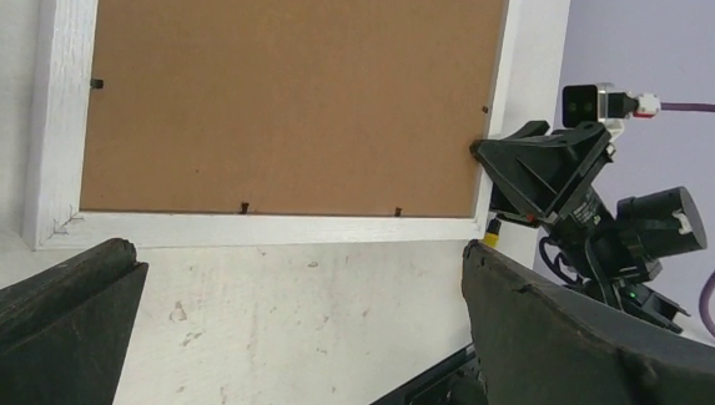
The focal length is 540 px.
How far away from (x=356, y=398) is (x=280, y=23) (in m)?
0.35

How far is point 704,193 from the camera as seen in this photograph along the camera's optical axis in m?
0.73

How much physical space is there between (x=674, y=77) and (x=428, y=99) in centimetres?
51.2

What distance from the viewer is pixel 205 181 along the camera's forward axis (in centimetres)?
28.7

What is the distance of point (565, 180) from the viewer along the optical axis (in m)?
0.46

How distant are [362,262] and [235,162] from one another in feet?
0.66

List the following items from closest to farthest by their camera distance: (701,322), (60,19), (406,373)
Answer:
(60,19) → (406,373) → (701,322)

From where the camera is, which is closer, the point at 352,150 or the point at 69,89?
the point at 69,89

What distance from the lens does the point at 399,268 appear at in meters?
0.52

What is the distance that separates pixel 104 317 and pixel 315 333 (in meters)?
0.33

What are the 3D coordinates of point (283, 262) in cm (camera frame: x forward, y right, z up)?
(39.1, -5.4, -4.3)

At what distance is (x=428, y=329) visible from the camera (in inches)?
23.40

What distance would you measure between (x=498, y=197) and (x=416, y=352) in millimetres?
195

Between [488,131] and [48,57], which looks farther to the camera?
[488,131]

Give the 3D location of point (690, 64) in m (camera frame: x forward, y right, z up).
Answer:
(0.734, 0.436, 0.182)

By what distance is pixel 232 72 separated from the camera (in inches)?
11.32

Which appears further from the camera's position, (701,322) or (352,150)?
(701,322)

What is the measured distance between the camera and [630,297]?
50.6 centimetres

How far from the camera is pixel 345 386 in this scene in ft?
1.58

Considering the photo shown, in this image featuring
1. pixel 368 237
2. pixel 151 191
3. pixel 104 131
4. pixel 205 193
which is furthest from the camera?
pixel 368 237

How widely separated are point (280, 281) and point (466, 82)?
211mm

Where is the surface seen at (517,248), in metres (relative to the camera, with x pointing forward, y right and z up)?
(0.758, 0.217, -0.063)

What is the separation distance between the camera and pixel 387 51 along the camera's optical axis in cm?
36.7
